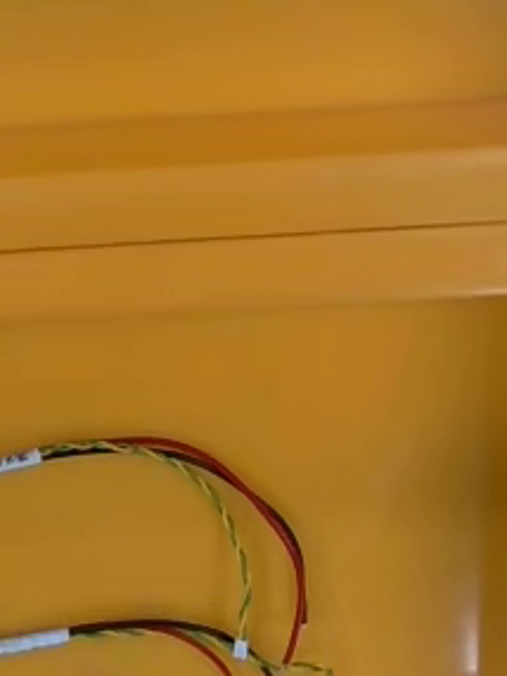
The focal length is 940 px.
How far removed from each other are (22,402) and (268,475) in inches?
2.90

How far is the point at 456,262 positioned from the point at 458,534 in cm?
11.9

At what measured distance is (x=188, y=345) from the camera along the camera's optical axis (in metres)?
0.258

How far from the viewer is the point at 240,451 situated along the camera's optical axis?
27.0cm

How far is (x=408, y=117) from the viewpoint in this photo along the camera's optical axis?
0.244m

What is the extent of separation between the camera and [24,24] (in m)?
0.229

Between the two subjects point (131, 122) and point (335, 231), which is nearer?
point (335, 231)

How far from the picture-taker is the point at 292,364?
0.264 m

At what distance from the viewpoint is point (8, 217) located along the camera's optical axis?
0.592 feet

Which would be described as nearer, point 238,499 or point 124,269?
point 124,269

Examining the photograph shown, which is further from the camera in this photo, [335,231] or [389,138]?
[389,138]

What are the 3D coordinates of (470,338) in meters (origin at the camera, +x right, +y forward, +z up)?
(0.059, 0.270, 0.000)

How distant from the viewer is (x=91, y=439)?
262mm

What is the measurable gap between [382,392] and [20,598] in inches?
4.82

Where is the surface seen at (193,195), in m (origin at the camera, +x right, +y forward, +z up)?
(-0.012, 0.184, 0.028)

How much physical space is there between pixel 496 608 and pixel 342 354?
0.314 ft

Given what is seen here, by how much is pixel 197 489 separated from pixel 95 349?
0.168ft

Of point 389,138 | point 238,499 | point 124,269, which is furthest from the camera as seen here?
point 238,499

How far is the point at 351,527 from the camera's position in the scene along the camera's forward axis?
28.1 cm

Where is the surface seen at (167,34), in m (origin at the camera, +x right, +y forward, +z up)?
(-0.022, 0.234, 0.076)

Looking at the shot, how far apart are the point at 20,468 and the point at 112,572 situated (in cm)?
4.3

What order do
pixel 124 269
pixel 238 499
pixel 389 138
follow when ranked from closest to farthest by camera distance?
pixel 124 269 < pixel 389 138 < pixel 238 499

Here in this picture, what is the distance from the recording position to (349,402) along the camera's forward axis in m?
0.270
